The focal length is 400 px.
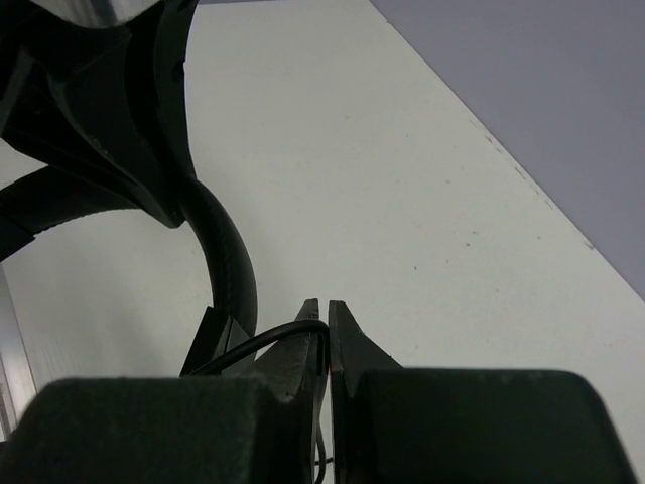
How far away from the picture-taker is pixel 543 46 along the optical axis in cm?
56.3

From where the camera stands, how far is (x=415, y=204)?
0.544m

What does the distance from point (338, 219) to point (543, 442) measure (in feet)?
1.533

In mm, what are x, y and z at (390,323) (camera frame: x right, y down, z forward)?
(70, 87, 441)

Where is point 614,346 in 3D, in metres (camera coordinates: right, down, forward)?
(0.370, 0.131, 0.505)

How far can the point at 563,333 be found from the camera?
495mm

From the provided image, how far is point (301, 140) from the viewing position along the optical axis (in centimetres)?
55.0

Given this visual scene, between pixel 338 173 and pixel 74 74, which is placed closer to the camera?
pixel 74 74

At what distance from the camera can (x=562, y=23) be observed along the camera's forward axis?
53.4 centimetres

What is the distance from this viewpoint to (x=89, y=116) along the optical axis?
0.391 ft

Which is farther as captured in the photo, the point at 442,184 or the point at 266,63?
the point at 266,63

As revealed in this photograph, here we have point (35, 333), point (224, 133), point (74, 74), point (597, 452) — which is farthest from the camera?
point (224, 133)

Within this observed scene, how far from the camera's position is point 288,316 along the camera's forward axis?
0.414 m

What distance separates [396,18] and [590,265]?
565 mm

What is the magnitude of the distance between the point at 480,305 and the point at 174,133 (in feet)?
1.391

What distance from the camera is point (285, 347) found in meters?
0.097

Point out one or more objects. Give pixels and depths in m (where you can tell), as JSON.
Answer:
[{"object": "thin black cable", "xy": [273, 338]}, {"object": "headband", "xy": [227, 262], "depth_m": 0.152}]

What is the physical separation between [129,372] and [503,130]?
2.090ft
